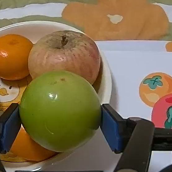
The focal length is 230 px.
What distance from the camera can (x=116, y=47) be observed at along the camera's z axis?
317 millimetres

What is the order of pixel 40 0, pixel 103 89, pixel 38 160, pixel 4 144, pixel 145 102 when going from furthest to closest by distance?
pixel 40 0 > pixel 145 102 > pixel 103 89 > pixel 38 160 > pixel 4 144

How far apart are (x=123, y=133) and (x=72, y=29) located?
19.8 cm

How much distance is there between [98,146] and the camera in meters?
0.229

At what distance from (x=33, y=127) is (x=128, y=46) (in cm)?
22.9

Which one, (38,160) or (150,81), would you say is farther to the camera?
(150,81)

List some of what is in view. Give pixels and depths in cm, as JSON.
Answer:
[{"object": "green apple", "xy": [60, 109], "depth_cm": 11.7}, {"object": "bowl", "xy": [106, 80], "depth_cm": 23.3}]

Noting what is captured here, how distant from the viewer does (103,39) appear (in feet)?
1.814

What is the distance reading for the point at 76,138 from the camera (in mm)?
122

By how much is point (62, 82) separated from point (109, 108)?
0.031m

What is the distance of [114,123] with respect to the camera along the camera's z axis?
0.367ft

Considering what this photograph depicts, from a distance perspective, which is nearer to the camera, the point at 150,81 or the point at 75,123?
the point at 75,123

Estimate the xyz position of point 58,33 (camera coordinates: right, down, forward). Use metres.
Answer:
(-0.028, -0.054, 0.235)

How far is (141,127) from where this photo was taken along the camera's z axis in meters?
0.096

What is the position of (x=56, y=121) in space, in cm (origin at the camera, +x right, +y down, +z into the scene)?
(-1.5, 1.9, 11.7)

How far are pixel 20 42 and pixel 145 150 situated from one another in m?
0.216

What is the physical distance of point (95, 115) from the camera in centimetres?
12.7

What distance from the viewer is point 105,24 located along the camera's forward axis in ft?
1.892
